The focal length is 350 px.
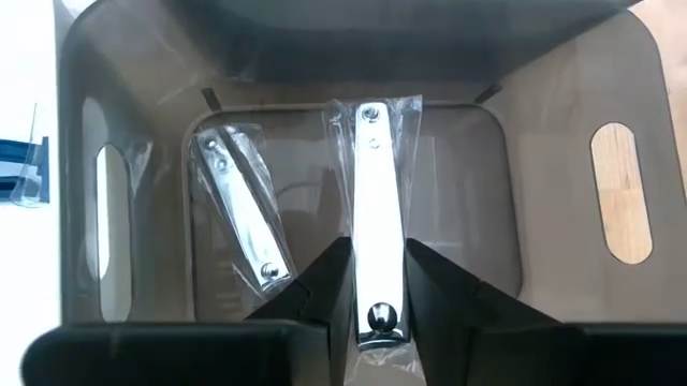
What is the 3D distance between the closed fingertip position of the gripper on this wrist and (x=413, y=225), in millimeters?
81

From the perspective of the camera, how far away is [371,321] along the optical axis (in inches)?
3.49

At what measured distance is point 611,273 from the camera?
0.15 m

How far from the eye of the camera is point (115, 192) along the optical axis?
11.2 centimetres

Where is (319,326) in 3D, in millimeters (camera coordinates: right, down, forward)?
(-5, 22, 58)

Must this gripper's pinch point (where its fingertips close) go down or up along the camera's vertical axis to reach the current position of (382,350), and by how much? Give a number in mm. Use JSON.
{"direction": "down", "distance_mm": 20}

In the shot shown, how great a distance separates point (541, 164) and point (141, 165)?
0.618ft

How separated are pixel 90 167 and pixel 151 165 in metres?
0.04

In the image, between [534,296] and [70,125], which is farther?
[534,296]

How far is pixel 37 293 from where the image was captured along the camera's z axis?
0.15m

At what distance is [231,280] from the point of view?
6.57 inches

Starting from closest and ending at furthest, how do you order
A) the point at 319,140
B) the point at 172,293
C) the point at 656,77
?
the point at 656,77 < the point at 172,293 < the point at 319,140

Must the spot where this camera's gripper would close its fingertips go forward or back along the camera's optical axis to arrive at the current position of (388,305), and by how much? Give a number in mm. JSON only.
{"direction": "back", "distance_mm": 19}

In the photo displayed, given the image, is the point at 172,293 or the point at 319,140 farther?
the point at 319,140

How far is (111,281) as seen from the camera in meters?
0.11

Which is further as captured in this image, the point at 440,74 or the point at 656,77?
the point at 440,74

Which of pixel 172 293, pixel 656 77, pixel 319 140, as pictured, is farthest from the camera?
pixel 319 140

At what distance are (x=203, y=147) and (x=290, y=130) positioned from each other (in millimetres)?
43

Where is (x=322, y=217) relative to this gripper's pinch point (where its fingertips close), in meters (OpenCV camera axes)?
(-0.022, -0.009, 0.068)

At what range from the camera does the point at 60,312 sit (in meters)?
0.09

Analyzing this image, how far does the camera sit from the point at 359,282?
93 millimetres

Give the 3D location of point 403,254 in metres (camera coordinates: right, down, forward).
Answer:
(0.016, 0.016, 0.096)

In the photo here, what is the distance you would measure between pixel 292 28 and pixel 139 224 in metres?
0.09

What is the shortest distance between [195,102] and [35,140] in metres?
0.07

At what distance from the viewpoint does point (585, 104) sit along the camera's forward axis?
153 millimetres

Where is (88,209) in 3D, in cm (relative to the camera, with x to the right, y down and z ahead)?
(-7.4, 0.4, 9.8)
